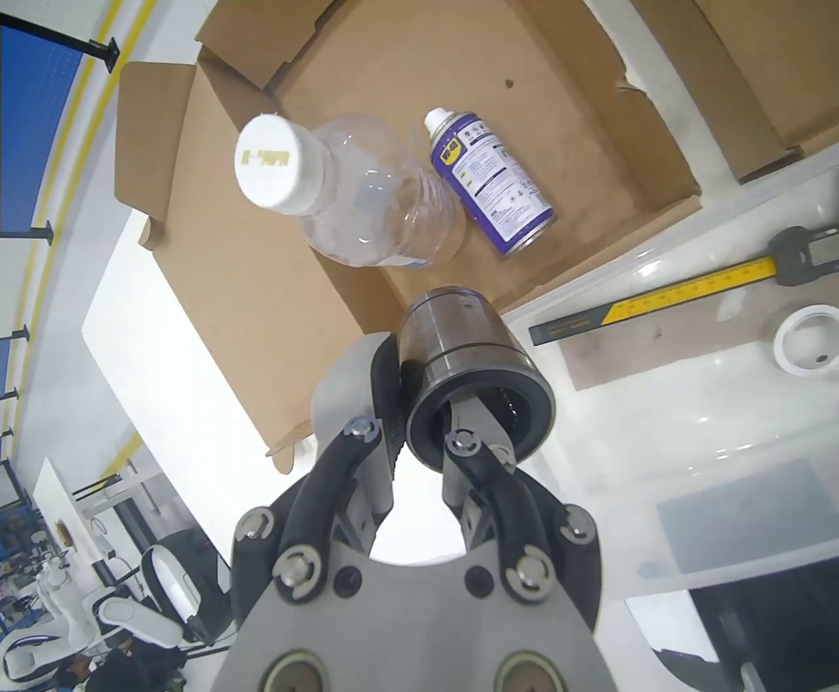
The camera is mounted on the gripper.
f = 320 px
Query: If this photo were flipped horizontally, left to right, would the can seen at (x=492, y=186) be on the left or right side of the caliper seen at (x=689, y=289)? Return JSON.
Result: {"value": "right"}
Query: Which way, left or right in the camera view, would the caliper seen at (x=689, y=289) need to slide to close the horizontal gap with the can seen at (x=492, y=186)? Return JSON.
Result: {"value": "left"}
Query: For a time-of-flight sensor at the lens, would the can seen at (x=492, y=186) or the dark ringed steel sleeve seen at (x=457, y=340) return its echo earlier? Answer the dark ringed steel sleeve seen at (x=457, y=340) or the can seen at (x=492, y=186). Return JSON.
Result: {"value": "the dark ringed steel sleeve"}
